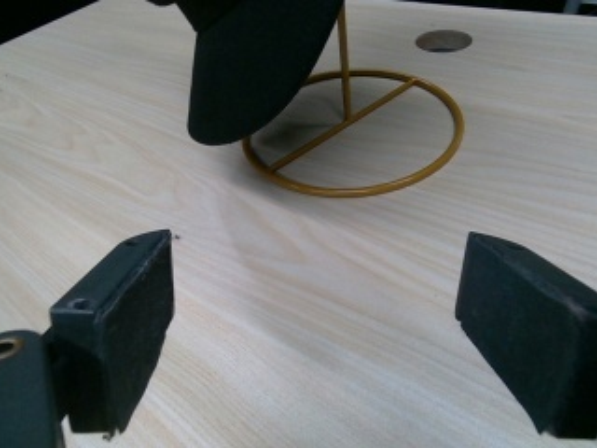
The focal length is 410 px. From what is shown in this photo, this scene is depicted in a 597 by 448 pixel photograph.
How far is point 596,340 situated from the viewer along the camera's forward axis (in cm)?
6.6

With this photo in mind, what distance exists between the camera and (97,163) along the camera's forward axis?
31.3cm

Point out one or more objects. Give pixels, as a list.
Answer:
- gold wire stand [351,140]

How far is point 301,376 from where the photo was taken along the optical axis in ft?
0.587

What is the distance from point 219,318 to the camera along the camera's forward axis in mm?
204

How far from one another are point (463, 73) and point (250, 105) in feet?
0.750

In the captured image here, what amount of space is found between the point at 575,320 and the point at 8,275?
0.933 feet

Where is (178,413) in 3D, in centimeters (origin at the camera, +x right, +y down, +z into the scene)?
(-5.2, 8.2, 17.3)

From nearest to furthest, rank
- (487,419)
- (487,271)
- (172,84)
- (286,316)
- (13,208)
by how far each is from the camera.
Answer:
(487,271)
(487,419)
(286,316)
(13,208)
(172,84)

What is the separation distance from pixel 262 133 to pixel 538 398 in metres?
0.269

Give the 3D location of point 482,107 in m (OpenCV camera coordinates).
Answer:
(0.133, -0.085, 0.302)

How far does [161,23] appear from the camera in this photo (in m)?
0.515

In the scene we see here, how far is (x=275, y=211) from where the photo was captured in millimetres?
252

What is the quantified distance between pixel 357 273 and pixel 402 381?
2.31 inches

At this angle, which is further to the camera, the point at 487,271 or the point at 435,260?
the point at 435,260

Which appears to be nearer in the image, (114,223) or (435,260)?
(435,260)

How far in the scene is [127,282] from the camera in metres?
0.071

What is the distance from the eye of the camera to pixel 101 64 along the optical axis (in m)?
0.449
